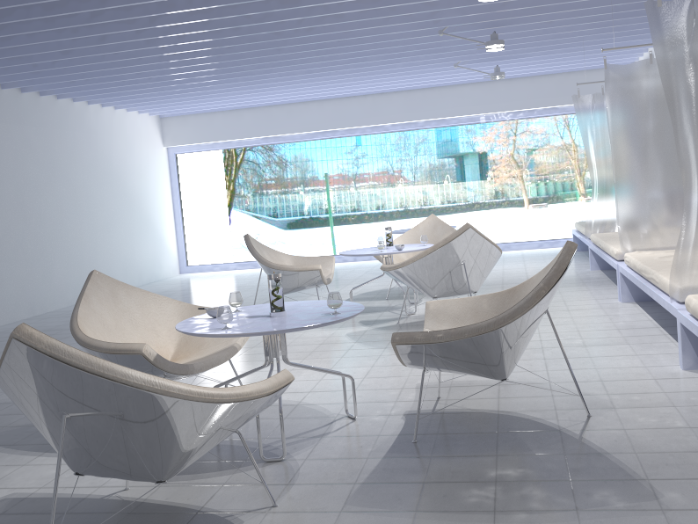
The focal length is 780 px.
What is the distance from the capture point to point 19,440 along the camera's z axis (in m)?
3.75

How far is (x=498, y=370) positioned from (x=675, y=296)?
1389 millimetres

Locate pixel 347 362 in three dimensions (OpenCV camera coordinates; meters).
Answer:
(-0.01, 0.62, 4.82)

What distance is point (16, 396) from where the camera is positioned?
238 cm

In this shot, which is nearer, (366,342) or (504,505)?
(504,505)

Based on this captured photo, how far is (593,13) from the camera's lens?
23.0 feet

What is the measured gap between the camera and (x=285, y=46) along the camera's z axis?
7260 millimetres

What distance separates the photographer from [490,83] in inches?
434

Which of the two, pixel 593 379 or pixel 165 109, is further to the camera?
pixel 165 109

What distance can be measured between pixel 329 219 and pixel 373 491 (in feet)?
35.7

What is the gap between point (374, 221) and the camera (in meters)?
13.4

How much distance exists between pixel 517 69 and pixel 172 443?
29.3 ft

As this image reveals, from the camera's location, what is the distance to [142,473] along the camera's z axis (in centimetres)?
237

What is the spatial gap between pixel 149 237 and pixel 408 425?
28.4 feet

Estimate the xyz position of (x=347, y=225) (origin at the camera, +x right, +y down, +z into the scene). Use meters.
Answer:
(-0.02, -0.63, 13.45)

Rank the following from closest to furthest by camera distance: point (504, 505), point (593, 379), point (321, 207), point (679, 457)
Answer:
point (504, 505) → point (679, 457) → point (593, 379) → point (321, 207)

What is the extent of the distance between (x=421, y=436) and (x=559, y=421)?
590mm

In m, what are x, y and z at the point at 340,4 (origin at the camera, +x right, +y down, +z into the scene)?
(-0.07, -2.02, 6.08)

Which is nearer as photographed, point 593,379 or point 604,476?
point 604,476

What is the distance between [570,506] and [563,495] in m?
0.09

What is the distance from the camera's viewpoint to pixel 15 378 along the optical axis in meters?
2.27

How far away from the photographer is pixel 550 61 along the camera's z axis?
9.80 metres

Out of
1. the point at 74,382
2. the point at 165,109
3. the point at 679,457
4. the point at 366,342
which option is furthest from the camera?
the point at 165,109
